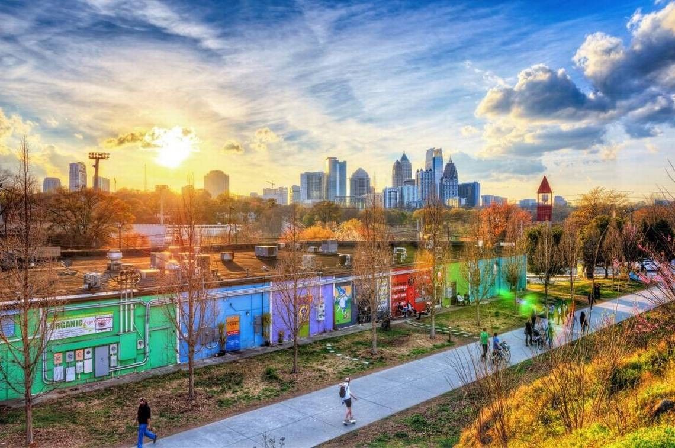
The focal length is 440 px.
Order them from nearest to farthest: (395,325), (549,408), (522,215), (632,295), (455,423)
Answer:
(549,408)
(455,423)
(395,325)
(632,295)
(522,215)

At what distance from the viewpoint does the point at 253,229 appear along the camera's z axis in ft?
252

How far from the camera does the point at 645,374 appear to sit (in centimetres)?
1130

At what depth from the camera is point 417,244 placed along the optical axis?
39.2m

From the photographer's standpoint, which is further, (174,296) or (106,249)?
(106,249)

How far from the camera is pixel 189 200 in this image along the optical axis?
15523 millimetres

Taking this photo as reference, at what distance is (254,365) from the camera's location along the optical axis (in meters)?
18.6

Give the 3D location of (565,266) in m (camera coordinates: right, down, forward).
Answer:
(19.80, 3.66, 38.59)

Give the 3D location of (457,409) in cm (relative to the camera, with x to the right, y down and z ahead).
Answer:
(386, 593, 1420)

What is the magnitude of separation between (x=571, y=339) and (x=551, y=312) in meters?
19.8

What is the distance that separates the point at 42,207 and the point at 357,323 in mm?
17094

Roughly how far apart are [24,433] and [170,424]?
12.3 feet

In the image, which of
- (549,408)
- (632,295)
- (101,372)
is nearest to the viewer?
(549,408)

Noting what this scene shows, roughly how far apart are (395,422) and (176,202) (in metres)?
10.7

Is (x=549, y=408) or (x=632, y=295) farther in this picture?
(x=632, y=295)

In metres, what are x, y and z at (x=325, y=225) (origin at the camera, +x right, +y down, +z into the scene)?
(-2.03, 0.31, 78.19)

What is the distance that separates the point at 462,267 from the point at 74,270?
2348cm

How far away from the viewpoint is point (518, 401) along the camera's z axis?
11.1 m

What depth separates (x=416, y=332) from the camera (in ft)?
80.4

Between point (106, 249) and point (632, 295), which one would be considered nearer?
point (106, 249)

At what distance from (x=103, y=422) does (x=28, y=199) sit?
22.2ft

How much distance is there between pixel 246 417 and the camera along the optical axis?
1367 centimetres

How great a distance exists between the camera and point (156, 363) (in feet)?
59.0
